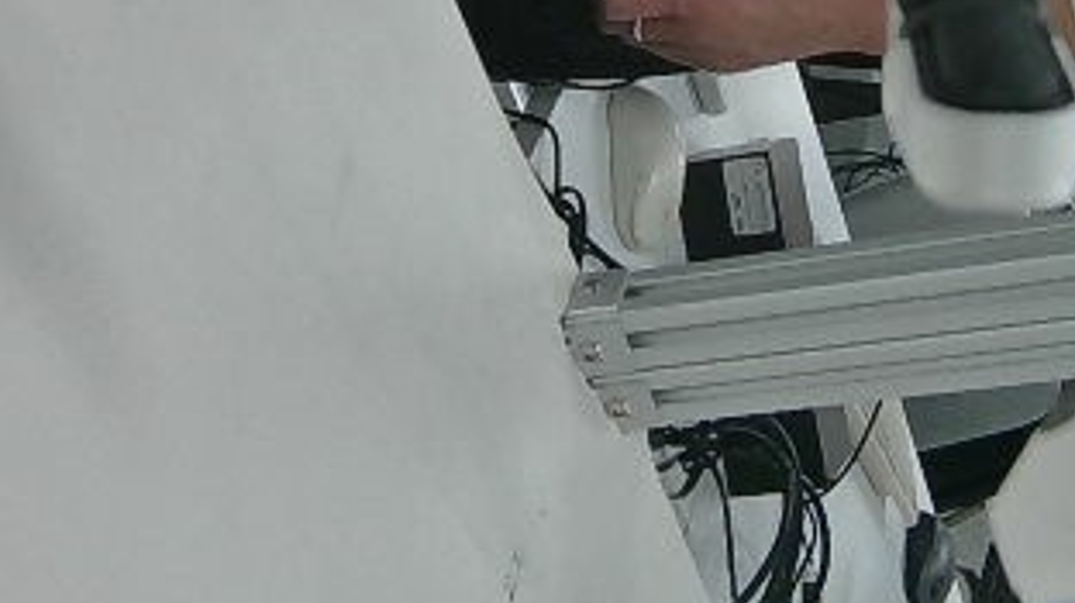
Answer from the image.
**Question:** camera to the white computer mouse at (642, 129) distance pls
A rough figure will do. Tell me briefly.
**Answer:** Looks like 100 centimeters.

